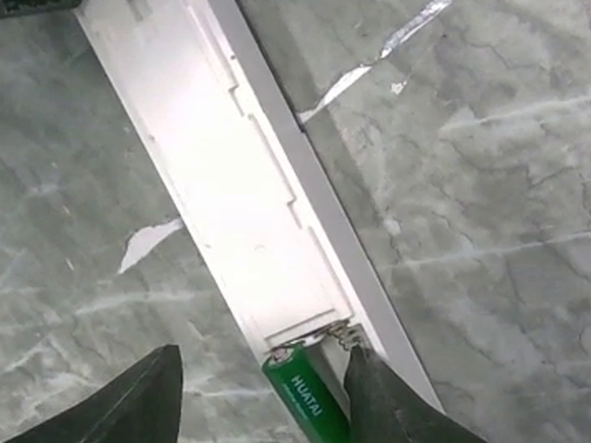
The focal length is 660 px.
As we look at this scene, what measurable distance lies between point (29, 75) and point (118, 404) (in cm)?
11.3

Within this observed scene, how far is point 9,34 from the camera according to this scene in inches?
7.13

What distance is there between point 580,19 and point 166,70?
85 mm

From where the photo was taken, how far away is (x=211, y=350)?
178 millimetres

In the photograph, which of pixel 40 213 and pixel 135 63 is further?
pixel 40 213

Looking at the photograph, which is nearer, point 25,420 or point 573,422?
point 573,422

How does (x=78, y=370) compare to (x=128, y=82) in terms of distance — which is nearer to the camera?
(x=128, y=82)

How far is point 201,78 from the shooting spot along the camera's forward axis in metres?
0.139

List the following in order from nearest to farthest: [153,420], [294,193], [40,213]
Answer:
[153,420] → [294,193] → [40,213]

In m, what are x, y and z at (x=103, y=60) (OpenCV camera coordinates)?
(-0.042, -0.035, 0.145)

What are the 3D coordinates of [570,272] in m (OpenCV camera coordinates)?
(0.061, 0.011, 0.144)

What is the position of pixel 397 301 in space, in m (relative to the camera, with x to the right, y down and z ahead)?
(0.025, 0.019, 0.158)

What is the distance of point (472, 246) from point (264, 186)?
5.0 cm

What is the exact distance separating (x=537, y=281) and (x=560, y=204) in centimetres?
1.8

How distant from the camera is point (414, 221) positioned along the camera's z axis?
0.153m

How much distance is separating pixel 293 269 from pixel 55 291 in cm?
8.8

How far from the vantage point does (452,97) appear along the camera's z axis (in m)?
0.146

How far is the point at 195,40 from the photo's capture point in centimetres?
13.9

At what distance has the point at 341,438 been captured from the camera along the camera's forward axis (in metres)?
0.141

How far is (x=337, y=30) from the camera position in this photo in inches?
5.99

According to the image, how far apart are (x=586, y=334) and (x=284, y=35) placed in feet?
0.318

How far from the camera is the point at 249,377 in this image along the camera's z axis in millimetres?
175

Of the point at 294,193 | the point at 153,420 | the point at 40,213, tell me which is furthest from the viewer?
the point at 40,213
